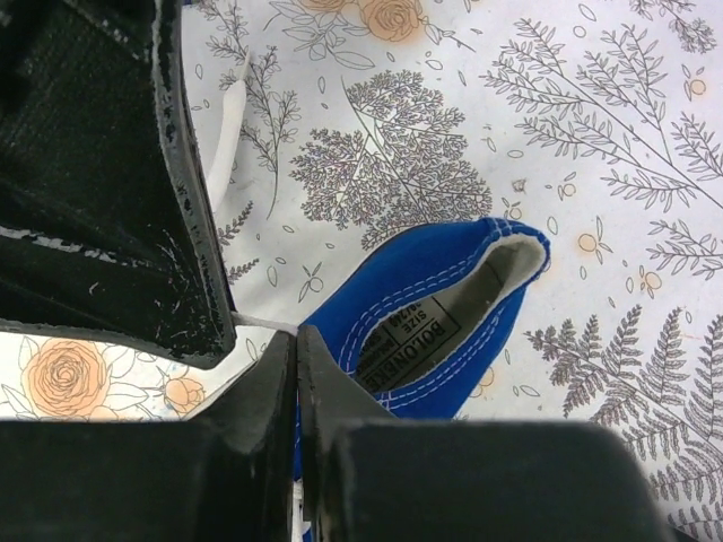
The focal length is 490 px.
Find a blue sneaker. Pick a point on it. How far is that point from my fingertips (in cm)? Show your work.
Where the fingertips would meet: pixel (297, 336), depth ~ 14.9 cm
Blue sneaker: pixel (414, 322), depth ~ 17.3 cm
Forward = object depth - fingertip depth = 17.3 - 14.9 = 2.4 cm
Right of the fingertips ~ 4.1 cm
Down from the fingertips ~ -0.2 cm
Total distance = sqrt(forward**2 + right**2 + down**2) = sqrt(2.4**2 + 4.1**2 + (-0.2)**2) = 4.8 cm
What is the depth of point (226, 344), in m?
0.128
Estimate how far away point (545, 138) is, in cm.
23.5
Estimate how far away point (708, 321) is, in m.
0.221
